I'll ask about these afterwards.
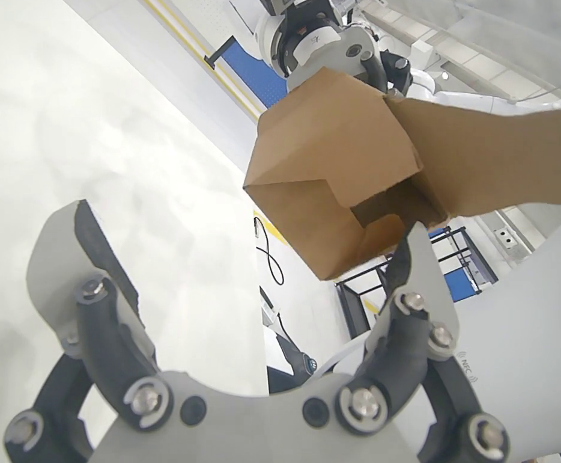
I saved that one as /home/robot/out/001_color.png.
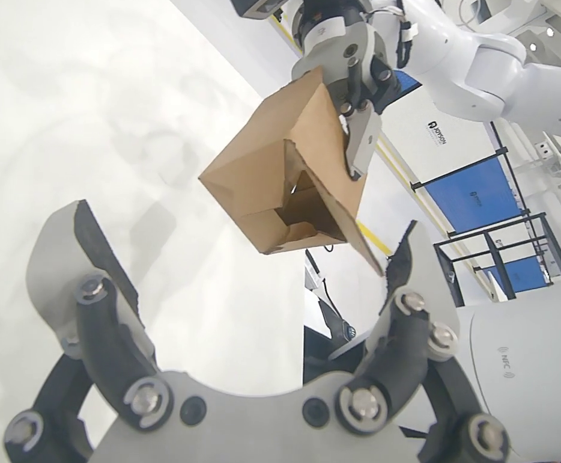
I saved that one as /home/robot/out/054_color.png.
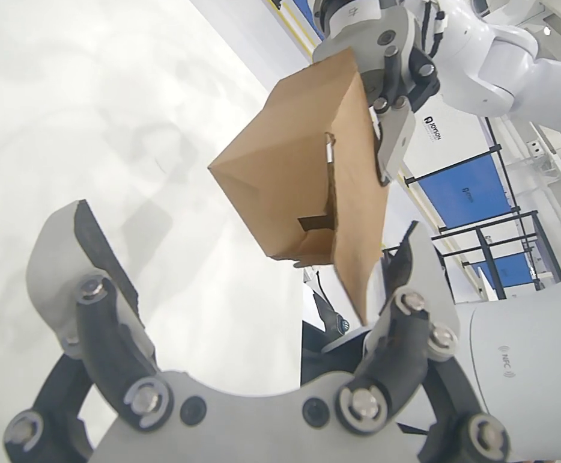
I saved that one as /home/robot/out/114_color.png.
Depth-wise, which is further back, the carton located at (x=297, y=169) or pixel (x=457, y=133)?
pixel (x=457, y=133)
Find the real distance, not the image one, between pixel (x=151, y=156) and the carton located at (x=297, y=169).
24.0 centimeters
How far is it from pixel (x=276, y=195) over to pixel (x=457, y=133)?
411.1 centimeters
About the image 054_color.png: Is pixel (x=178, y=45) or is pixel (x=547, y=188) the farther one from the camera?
pixel (x=547, y=188)
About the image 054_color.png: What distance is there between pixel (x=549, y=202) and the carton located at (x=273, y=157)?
589.3 centimeters
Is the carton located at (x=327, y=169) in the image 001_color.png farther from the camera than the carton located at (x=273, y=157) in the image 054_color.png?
nope
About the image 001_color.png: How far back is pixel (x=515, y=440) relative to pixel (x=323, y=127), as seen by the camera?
22.2 centimeters
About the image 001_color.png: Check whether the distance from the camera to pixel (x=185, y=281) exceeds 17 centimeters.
yep
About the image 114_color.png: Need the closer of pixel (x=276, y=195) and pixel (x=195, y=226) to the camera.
pixel (x=276, y=195)
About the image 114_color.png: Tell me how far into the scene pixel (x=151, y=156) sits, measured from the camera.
31.3 centimeters
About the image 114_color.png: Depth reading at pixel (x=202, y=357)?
30.2 centimeters
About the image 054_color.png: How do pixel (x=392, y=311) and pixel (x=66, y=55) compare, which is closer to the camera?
pixel (x=392, y=311)
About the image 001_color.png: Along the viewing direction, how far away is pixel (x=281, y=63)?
25.4 centimeters
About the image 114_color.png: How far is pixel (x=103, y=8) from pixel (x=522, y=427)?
72.1 centimeters
